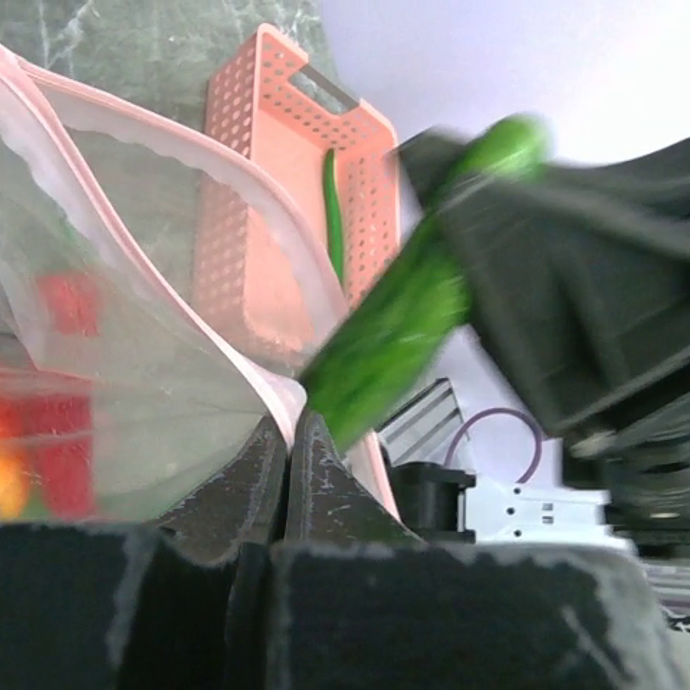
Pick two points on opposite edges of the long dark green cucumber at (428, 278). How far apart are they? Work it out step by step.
True size ≈ 2.3 cm
Edge pixels: (396, 256), (469, 307)
Size in pixels = √((469 - 396)² + (307 - 256)²) = 89 px
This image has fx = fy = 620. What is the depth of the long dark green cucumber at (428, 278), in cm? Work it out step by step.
Depth = focal length × true size / size in pixels = 620 × 2.3 / 89 = 16.0 cm
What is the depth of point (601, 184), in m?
0.172
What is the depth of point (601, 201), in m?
0.146
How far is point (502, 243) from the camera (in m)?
0.144
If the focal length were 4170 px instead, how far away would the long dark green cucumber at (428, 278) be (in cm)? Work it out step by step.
Depth = focal length × true size / size in pixels = 4170 × 2.3 / 89 = 107.8 cm
